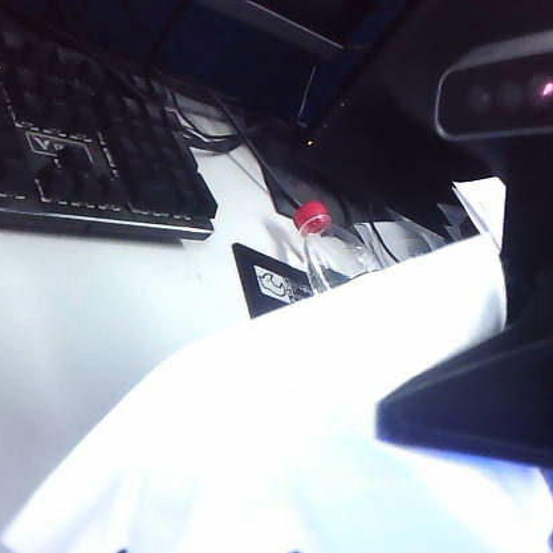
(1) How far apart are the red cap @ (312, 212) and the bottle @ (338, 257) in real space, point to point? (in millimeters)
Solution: Approximately 57mm
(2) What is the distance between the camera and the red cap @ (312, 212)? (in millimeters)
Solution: Approximately 543mm
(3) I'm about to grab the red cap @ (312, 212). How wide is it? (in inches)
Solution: Approximately 1.2in
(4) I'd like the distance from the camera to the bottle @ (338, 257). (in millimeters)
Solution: Approximately 575mm
